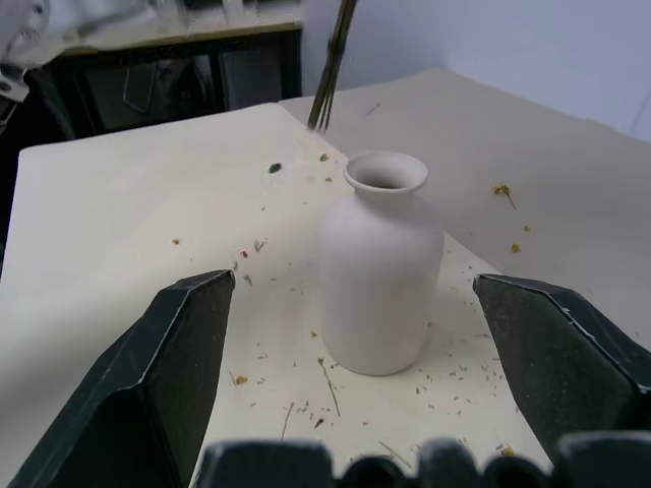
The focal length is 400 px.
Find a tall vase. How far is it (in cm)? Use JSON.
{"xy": [380, 234], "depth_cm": 21.5}
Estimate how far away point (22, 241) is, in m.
0.398
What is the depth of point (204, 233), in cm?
40.6
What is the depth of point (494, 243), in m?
0.390
